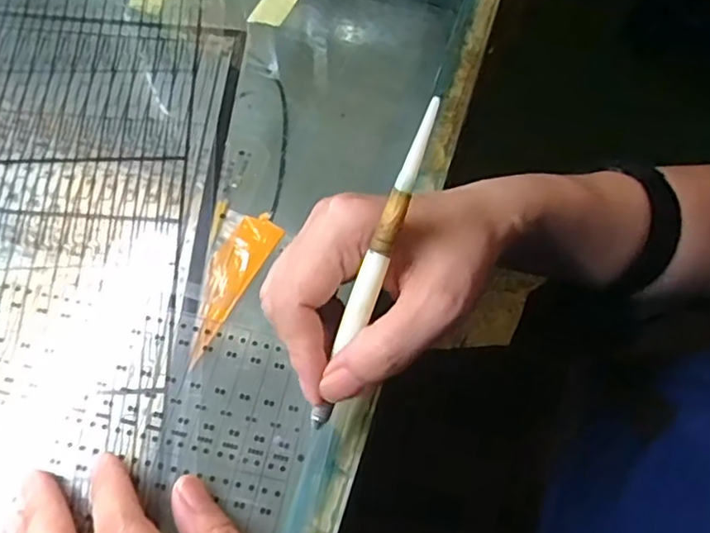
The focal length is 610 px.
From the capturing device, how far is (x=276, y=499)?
25.3 centimetres

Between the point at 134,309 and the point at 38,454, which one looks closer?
the point at 38,454

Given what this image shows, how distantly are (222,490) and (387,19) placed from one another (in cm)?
49.3

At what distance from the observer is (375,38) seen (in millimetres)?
590

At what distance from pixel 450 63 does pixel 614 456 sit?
290mm

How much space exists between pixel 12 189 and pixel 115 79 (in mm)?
83

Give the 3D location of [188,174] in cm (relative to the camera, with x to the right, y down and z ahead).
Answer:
(-8.6, -4.7, 31.6)

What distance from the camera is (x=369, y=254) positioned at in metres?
0.230

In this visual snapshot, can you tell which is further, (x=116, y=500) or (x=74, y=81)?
(x=74, y=81)

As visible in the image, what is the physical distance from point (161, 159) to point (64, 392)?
125mm

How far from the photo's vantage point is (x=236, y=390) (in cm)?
27.1

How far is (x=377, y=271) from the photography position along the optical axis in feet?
0.757

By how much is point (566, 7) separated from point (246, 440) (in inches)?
58.58

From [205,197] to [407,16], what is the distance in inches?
15.17

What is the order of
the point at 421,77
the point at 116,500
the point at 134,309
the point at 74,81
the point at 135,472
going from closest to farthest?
the point at 116,500
the point at 135,472
the point at 134,309
the point at 74,81
the point at 421,77

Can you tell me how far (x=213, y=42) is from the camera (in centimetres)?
35.9

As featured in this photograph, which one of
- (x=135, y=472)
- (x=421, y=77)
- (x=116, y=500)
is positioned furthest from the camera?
(x=421, y=77)

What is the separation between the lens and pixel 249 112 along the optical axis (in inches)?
22.02

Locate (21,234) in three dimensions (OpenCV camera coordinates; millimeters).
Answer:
(-161, -16, 299)

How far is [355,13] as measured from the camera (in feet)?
1.980

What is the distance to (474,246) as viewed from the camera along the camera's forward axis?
248 mm

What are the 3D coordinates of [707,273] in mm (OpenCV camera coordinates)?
(204, 4, 345)

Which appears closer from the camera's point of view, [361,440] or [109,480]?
[109,480]
